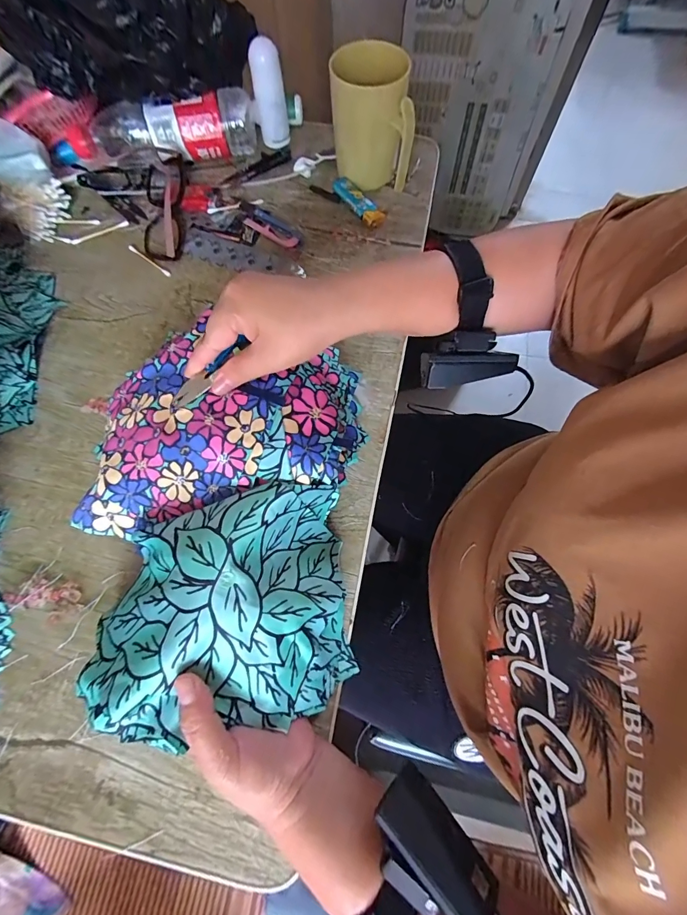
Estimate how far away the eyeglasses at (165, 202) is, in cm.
43.6
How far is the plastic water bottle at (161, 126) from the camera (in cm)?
45.4
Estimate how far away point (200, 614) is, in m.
0.226
